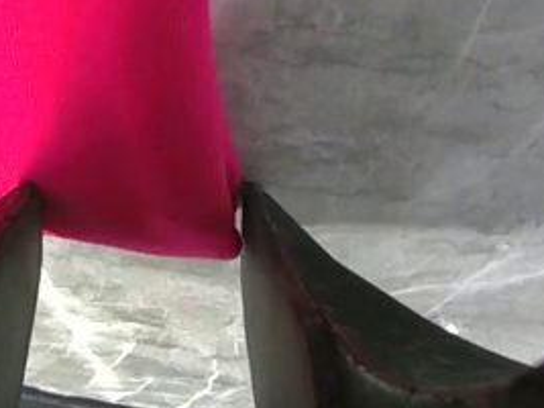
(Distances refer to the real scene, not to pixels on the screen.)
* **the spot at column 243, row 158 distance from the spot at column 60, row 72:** 3.6cm
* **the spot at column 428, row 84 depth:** 12.3cm
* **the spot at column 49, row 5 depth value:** 11.3cm
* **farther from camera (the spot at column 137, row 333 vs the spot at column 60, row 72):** The spot at column 137, row 333
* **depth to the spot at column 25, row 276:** 13.1cm
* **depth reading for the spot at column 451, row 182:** 14.1cm
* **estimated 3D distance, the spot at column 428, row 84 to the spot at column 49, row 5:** 5.8cm
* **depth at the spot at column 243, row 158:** 14.1cm
